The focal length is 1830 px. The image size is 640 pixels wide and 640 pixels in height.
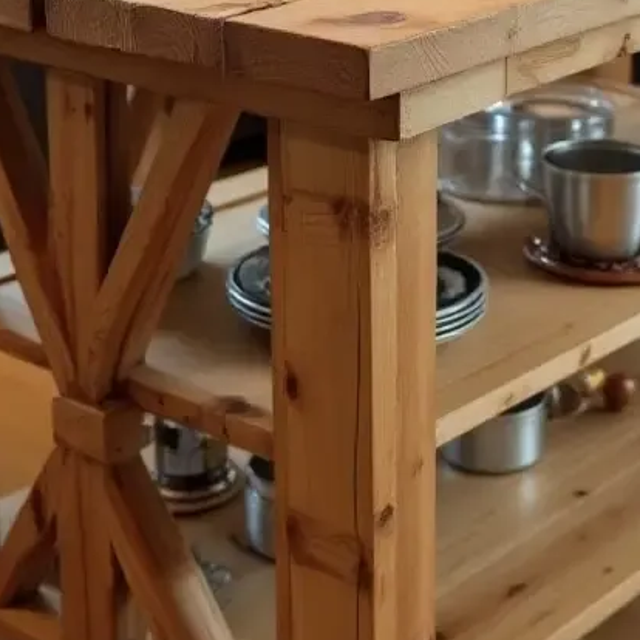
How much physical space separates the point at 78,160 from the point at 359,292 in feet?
1.34

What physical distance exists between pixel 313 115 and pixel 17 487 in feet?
4.25

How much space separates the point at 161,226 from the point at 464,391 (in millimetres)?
329

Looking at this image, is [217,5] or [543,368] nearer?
[217,5]

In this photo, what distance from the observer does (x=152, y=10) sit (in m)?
1.48

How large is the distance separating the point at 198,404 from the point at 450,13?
49 centimetres

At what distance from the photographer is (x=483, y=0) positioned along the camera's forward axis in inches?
59.7

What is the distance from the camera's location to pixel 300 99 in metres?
1.49

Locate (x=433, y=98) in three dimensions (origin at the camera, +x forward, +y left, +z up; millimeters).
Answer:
(1460, -91, 178)

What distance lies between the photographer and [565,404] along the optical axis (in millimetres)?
2413

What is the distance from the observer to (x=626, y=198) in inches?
81.7

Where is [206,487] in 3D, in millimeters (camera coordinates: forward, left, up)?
(2281, 140, -206)

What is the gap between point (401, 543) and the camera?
64.1 inches

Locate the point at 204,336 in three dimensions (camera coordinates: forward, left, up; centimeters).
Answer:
(193, 12, -2)

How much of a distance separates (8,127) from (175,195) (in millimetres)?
268

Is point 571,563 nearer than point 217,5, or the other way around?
point 217,5

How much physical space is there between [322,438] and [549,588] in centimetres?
51

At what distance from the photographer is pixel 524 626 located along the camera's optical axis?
1920 millimetres

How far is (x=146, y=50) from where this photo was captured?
1.50 m

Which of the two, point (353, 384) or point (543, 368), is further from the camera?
point (543, 368)

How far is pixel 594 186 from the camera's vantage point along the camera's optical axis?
2060 mm
